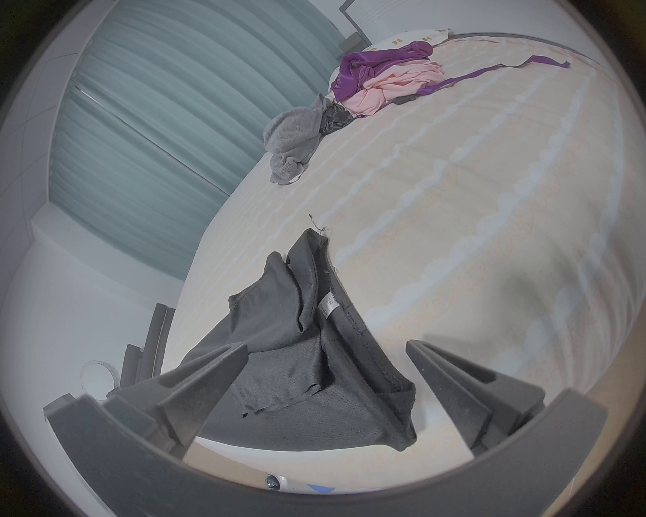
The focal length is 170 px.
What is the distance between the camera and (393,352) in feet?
0.356

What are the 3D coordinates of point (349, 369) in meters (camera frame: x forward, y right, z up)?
(0.109, 0.018, -0.077)

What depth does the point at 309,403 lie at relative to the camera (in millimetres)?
115

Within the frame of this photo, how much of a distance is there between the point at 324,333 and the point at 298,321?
2.4 centimetres

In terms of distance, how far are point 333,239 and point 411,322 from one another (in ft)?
0.412

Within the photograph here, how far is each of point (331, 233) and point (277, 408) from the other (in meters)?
0.195

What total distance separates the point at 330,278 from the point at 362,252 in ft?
0.135

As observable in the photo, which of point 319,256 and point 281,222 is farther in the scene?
point 281,222

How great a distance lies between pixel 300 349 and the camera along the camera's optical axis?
0.146 metres

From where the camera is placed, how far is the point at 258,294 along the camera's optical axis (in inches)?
9.22

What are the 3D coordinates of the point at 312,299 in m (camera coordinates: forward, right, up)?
(0.157, -0.010, -0.036)

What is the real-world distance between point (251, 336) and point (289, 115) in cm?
50.5

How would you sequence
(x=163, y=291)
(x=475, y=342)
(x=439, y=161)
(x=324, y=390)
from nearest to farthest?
(x=475, y=342), (x=324, y=390), (x=439, y=161), (x=163, y=291)

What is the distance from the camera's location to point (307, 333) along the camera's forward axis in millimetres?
150

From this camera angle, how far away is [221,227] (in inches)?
31.40

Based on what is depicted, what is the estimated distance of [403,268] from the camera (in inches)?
5.24

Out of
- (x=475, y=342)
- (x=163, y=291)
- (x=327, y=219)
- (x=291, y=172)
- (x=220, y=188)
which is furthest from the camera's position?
(x=163, y=291)

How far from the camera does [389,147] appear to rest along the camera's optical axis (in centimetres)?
21.4

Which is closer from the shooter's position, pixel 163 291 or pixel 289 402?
pixel 289 402

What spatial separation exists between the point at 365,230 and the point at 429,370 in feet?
0.460

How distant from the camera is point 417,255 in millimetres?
130

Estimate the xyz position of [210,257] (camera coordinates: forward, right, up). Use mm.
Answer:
(655, -471, 4)

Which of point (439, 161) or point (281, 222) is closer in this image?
point (439, 161)
